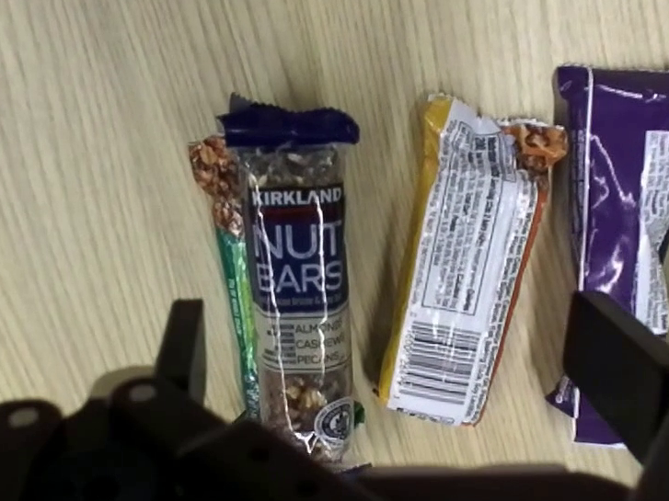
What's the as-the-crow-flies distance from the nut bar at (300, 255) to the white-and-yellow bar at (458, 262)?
6.0 cm
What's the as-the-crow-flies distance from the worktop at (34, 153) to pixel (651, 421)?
23.1 cm
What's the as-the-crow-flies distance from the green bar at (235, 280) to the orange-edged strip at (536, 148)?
11.9 cm
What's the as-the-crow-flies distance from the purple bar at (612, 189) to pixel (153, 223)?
17.0 cm
